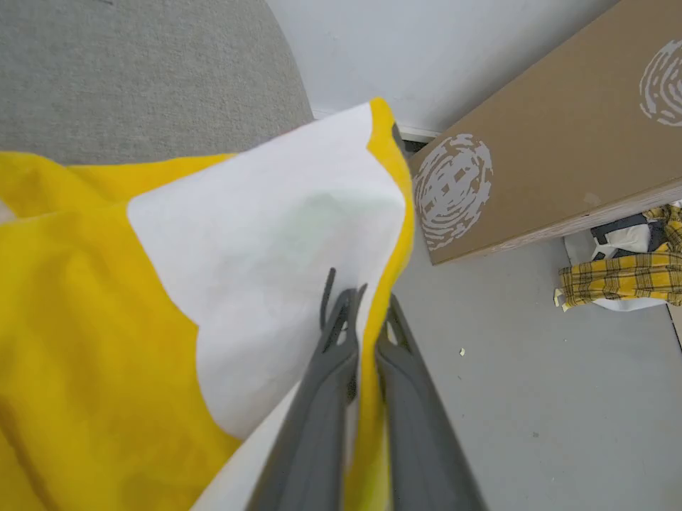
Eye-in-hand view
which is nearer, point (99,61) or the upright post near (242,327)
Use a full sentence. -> I can't tell, because I don't see any upright post.
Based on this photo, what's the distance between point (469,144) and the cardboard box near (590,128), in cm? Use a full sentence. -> The vector from point (469,144) to the cardboard box near (590,128) has a length of 19.3 cm.
